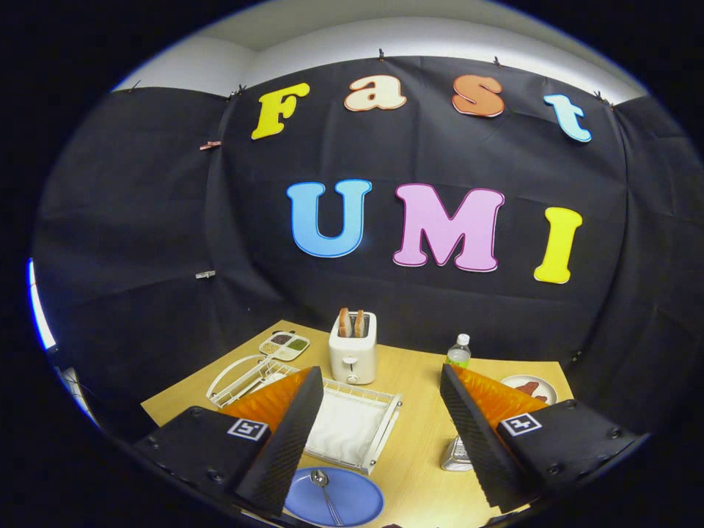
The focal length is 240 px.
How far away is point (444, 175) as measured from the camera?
67.3 centimetres

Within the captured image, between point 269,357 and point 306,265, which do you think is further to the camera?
point 306,265

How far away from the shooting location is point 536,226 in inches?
23.75

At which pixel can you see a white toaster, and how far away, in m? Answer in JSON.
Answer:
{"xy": [353, 356], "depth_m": 0.554}

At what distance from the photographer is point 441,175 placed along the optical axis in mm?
677

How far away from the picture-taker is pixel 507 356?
2.377ft

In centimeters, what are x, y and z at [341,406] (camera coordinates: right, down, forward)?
(-4.0, 40.4, 50.0)

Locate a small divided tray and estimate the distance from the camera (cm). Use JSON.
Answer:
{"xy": [284, 345], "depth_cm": 76.0}

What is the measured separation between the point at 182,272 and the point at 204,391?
2.015ft

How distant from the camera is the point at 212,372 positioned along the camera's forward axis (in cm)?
58.4

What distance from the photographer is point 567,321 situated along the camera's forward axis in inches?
24.08

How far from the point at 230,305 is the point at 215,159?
0.82 m

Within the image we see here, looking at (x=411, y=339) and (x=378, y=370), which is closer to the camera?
(x=378, y=370)

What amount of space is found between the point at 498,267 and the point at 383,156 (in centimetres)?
56.7

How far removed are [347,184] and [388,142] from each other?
0.22 m

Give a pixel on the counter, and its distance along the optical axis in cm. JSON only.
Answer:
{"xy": [421, 440], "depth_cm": 37.8}

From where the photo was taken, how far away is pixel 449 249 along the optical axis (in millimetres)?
724

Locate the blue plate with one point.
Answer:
(355, 502)

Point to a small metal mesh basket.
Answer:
[455,456]

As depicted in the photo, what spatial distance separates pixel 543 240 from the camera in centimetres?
60.4

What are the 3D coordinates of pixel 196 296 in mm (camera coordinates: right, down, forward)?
(-716, 157, 919)

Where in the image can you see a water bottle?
[457,353]

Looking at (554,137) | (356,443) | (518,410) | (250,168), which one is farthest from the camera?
(250,168)
